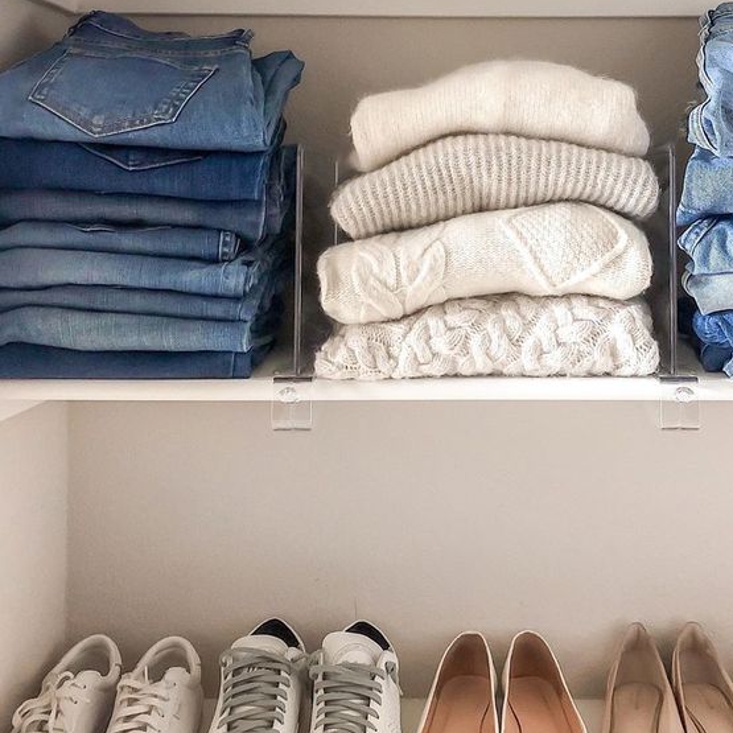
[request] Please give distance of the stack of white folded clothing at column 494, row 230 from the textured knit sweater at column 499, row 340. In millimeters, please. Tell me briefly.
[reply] About 93 millimeters.
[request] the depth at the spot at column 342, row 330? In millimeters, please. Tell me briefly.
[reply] The camera is 1200 millimeters from the spot at column 342, row 330.
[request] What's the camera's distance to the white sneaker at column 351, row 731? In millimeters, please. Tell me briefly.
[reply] Roughly 1267 millimeters.
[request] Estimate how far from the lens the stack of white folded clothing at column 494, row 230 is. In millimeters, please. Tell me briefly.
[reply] Roughly 1183 millimeters from the viewpoint.
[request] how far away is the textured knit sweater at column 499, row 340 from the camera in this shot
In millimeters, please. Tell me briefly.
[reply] I'd say 1184 millimeters.
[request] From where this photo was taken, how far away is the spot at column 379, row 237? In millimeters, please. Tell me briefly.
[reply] The spot at column 379, row 237 sits about 1210 millimeters away.
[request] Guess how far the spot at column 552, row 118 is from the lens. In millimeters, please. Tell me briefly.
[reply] I'd estimate 1190 millimeters.
